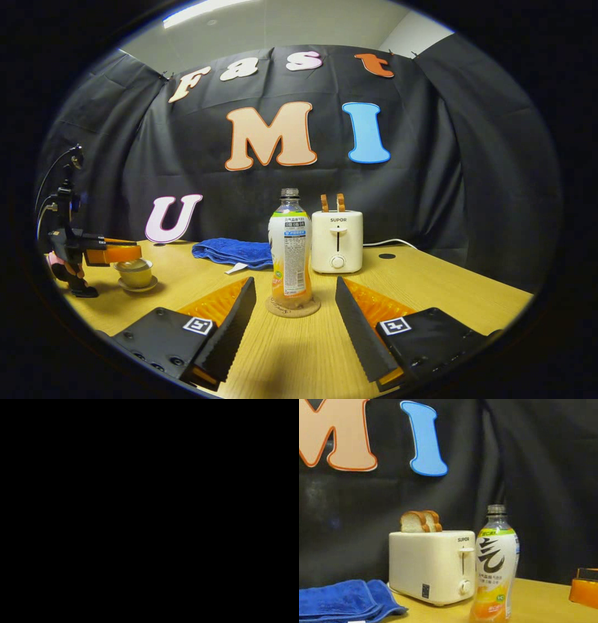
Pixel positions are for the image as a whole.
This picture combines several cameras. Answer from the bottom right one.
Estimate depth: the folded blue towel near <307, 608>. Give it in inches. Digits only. 13.6
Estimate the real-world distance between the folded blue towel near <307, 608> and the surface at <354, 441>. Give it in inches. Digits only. 21.9
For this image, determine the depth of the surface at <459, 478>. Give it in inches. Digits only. 40.5
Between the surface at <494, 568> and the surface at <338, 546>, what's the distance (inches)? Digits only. 17.5
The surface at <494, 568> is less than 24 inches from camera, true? Yes.
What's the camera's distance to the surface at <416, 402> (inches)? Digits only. 36.6
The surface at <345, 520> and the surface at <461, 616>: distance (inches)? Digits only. 16.6
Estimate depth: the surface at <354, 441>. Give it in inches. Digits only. 27.0
